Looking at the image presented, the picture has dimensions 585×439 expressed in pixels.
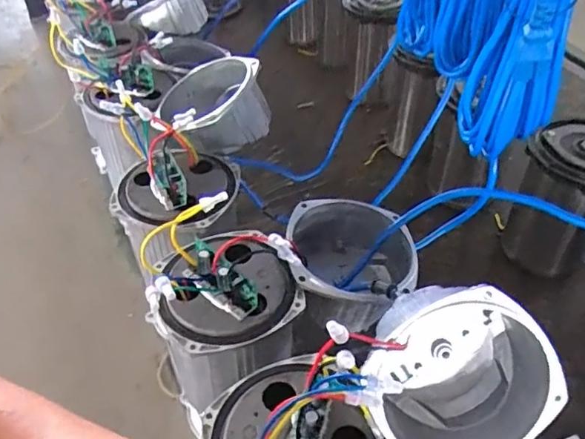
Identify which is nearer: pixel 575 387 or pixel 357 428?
pixel 357 428

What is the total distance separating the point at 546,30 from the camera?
473mm

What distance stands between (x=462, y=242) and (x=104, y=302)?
143.7 centimetres

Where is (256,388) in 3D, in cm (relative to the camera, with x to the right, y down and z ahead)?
(-2.9, 13.5, 43.3)

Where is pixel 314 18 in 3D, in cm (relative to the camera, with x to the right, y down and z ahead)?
(4.9, -46.3, 125.2)

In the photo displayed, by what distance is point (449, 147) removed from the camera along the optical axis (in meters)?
0.903

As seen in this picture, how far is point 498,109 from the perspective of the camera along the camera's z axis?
0.537m

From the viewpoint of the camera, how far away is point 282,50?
133.9cm

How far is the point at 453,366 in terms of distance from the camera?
460 mm

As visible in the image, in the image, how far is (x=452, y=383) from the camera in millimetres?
464

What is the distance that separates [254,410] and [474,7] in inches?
18.13

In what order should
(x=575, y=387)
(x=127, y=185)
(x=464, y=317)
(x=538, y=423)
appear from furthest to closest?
1. (x=575, y=387)
2. (x=127, y=185)
3. (x=464, y=317)
4. (x=538, y=423)

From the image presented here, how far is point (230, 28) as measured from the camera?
5.055 ft

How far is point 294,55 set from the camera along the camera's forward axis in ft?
4.540

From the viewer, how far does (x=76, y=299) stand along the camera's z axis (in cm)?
197.7

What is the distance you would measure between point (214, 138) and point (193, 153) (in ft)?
0.102

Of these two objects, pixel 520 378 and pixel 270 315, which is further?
pixel 270 315

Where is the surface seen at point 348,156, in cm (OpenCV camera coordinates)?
(11.0, -12.2, 105.7)

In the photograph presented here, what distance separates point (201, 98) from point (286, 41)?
2.216 feet

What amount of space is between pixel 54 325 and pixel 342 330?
1869 millimetres

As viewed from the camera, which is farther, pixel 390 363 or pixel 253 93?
pixel 253 93

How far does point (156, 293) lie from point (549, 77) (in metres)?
0.403

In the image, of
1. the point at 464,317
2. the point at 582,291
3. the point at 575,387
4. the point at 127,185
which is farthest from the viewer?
the point at 582,291
